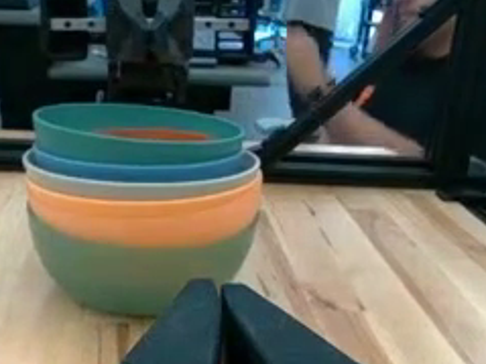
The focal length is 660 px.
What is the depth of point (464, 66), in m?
0.724
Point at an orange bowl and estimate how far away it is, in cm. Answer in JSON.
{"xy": [200, 220], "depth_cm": 42.0}
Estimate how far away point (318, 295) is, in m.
0.512
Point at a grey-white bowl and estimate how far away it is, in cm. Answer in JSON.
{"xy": [82, 188], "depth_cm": 40.9}
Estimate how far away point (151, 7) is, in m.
0.560
